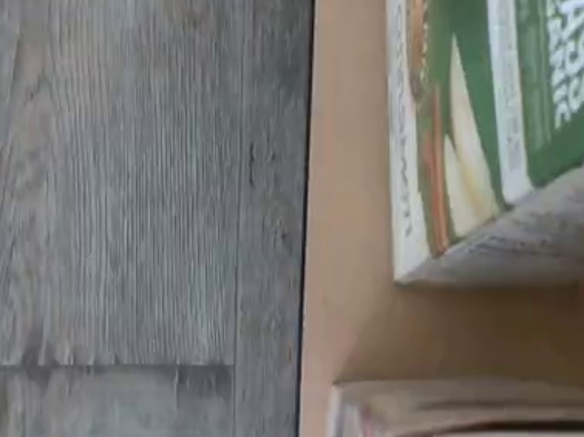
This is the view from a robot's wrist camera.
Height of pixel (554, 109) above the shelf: 18.5 cm
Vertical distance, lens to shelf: 30.5 cm
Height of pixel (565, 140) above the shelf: 18.7 cm
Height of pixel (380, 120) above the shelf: 0.0 cm
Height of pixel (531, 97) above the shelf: 17.4 cm
